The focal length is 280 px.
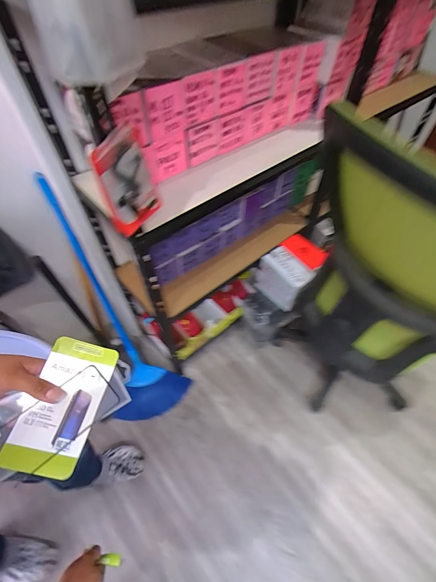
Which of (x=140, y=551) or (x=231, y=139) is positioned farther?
(x=140, y=551)

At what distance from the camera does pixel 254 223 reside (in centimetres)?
111.0

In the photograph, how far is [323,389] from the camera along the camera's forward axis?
1189 mm

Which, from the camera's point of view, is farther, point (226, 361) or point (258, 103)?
point (226, 361)

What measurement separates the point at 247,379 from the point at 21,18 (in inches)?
48.12

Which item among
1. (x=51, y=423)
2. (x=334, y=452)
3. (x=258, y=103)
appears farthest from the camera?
(x=334, y=452)

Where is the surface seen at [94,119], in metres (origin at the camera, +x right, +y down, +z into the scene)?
(-0.172, -0.237, 0.403)

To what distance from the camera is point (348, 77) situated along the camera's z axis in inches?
35.84

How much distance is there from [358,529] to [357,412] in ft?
1.319

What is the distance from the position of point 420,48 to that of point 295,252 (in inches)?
39.70

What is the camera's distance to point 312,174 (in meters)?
1.236

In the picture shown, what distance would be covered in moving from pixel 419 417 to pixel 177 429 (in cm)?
101.2

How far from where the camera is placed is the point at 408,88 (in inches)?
45.37

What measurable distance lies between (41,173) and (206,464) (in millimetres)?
1106

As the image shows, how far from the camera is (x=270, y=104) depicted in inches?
31.42

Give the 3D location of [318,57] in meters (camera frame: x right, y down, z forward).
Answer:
(0.275, -0.630, 0.780)

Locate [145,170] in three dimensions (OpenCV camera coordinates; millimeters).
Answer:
(-125, -207, 497)

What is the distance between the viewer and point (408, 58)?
111.6 centimetres

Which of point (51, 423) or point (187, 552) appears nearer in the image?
point (51, 423)

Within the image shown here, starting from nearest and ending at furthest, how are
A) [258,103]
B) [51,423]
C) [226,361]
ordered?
1. [51,423]
2. [258,103]
3. [226,361]

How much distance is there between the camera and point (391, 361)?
755 millimetres

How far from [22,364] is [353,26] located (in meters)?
1.253

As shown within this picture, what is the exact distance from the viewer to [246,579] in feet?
2.727
